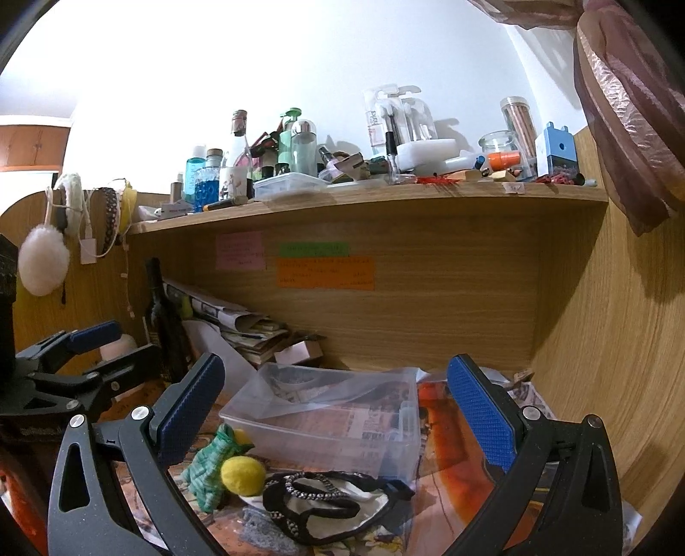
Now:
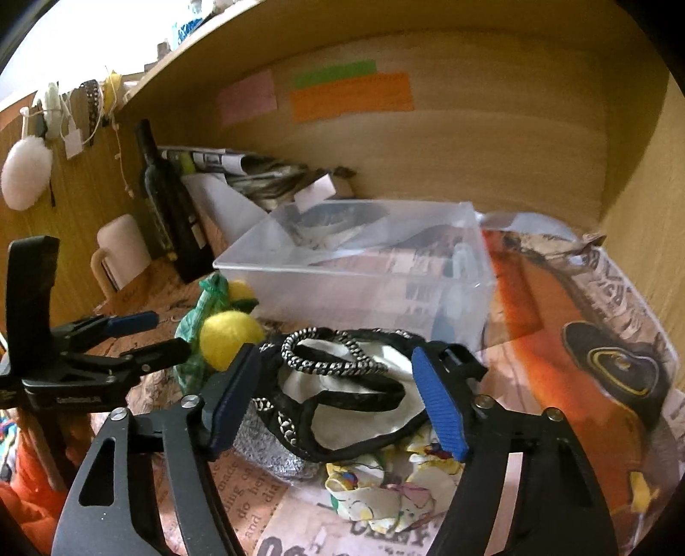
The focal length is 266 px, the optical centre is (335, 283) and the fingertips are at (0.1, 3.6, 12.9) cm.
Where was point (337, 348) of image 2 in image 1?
[317, 483]
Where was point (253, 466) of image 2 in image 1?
[265, 549]
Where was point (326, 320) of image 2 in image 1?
[302, 460]
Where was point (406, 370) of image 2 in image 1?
[360, 495]
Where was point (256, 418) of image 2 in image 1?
[264, 522]
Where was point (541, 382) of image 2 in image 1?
[460, 497]
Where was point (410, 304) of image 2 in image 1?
[364, 450]
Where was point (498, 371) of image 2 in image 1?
[427, 493]
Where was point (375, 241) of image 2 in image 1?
[338, 396]
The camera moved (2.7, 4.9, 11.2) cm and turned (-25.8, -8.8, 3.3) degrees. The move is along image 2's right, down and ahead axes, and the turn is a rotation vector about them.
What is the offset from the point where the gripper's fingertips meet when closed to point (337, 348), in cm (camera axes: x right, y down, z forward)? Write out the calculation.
Same point in image 1: (317, 483)
Lens distortion: too large to triangulate
Depth by eye ≈ 16.1 cm
Right of the camera = (x − centre x) × depth / focal length = (337 − 335) × 16.1 / 266 = 0.1 cm
Down from the camera = (y − centre y) × depth / focal length = (348 − 283) × 16.1 / 266 = 3.9 cm
From the fingertips = (right, down, depth) − fingertips = (0.1, 3.9, 16.1) − (0.1, 3.6, 12.9) = (0.0, 0.3, 3.2) cm
Would closing now pinch that exact spot? no
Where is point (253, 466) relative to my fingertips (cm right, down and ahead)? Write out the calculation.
Same point in image 1: (265, 549)
Lens distortion: too large to triangulate
Depth by eye ≈ 14.0 cm
Right of the camera ≈ -5.5 cm
Down from the camera ≈ 12.3 cm
From the fingertips = (right, down, depth) − fingertips = (-5.5, 12.3, 14.0) − (0.1, 3.6, 12.9) = (-5.6, 8.7, 1.1) cm
Would closing now pinch that exact spot? no
